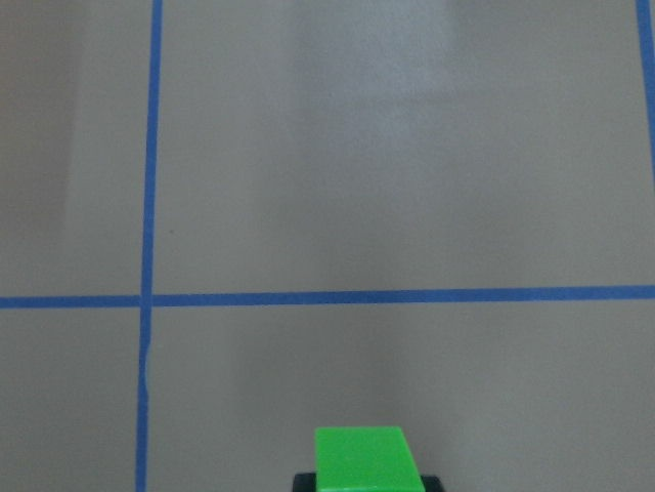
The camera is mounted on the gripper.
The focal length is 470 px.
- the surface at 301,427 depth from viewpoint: 36 cm
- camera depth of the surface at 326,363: 36 cm
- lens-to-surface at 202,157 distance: 40 cm
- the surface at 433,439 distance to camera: 35 cm
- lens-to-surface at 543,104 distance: 36 cm
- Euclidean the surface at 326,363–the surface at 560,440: 18 cm
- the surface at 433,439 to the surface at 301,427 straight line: 10 cm
